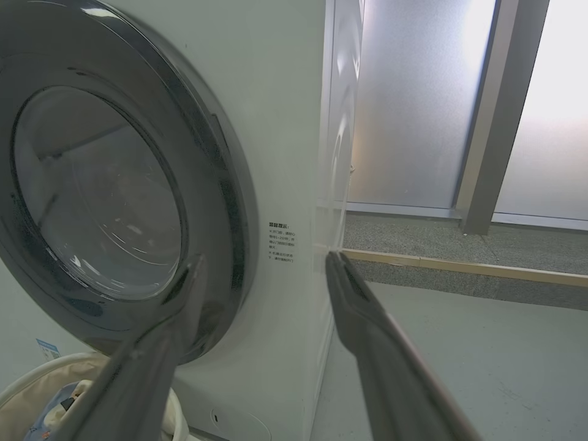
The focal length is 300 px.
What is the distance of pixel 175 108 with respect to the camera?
27.2cm

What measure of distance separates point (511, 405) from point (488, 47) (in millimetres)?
1094

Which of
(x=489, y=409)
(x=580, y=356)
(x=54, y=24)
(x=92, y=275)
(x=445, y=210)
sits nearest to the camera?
(x=54, y=24)

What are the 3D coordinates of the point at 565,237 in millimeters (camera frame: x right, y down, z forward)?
(1020, 63, 1187)

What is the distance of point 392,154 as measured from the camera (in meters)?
1.283

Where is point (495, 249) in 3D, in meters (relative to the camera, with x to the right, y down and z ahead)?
(0.703, 0.102, 1.104)

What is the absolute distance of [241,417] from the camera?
1.647 feet

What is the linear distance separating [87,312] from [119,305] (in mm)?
74

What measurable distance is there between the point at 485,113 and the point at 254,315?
1.115 m

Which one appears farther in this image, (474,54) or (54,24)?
(474,54)

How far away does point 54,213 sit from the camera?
0.465 m

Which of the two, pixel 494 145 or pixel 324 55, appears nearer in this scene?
pixel 324 55

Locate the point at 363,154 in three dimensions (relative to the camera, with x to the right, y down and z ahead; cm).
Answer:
(29.1, -27.8, 130.4)

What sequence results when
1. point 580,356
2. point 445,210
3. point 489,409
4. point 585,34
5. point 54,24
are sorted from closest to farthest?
point 54,24
point 489,409
point 580,356
point 585,34
point 445,210

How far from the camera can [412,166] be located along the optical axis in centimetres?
128.6

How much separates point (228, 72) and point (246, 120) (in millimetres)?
49

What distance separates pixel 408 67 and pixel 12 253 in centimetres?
128.9

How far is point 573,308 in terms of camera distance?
98.4 cm

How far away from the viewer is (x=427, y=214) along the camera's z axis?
130.2 cm

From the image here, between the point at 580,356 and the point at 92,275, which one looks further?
the point at 580,356

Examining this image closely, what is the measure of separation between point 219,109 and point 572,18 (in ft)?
4.137

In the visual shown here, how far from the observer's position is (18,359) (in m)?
0.721

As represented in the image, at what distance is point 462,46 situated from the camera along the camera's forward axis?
108.4 centimetres
